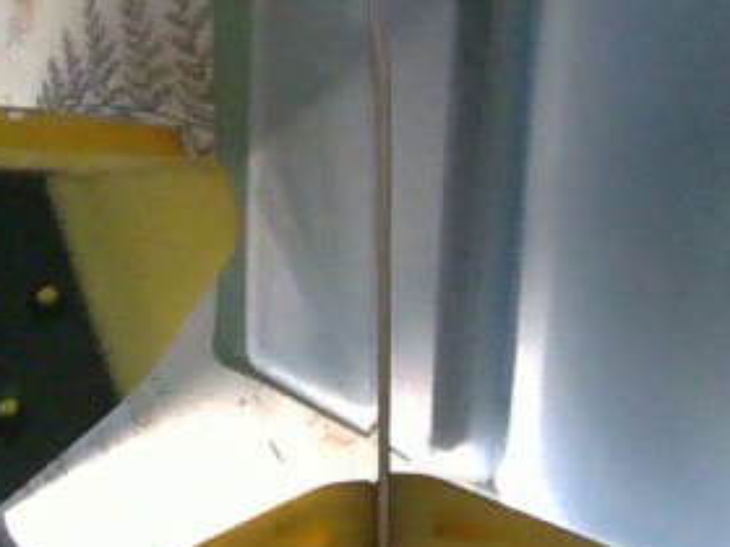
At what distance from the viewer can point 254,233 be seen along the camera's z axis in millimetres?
205

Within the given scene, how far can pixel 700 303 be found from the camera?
0.462 feet

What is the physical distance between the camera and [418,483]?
3.58 inches

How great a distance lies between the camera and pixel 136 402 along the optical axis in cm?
27.7

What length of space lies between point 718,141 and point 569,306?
3.4 cm

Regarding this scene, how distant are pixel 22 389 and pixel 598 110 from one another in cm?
9.2

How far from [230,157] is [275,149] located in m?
0.021

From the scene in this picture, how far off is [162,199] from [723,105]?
0.273ft

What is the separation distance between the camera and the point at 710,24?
0.435 feet

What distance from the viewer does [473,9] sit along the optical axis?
15.2 cm

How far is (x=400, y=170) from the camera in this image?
17.0cm

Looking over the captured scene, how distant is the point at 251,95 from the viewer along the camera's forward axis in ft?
0.656

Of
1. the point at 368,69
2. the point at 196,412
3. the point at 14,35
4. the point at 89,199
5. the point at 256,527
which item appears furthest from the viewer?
the point at 14,35

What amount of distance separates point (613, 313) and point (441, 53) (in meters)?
0.048

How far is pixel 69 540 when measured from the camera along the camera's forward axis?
0.327 metres

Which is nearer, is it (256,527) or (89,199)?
(256,527)

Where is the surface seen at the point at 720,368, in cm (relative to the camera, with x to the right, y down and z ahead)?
(4.8, 1.3, 14.1)

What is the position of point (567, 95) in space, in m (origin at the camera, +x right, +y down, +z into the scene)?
(0.030, -0.026, 0.148)

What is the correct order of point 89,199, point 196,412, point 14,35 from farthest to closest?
point 14,35 → point 196,412 → point 89,199

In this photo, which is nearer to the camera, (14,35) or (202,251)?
(202,251)

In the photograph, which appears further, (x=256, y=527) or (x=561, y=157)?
(x=561, y=157)

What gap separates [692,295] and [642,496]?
33mm

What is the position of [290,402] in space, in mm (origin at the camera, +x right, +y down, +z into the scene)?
(-16, 27, 227)
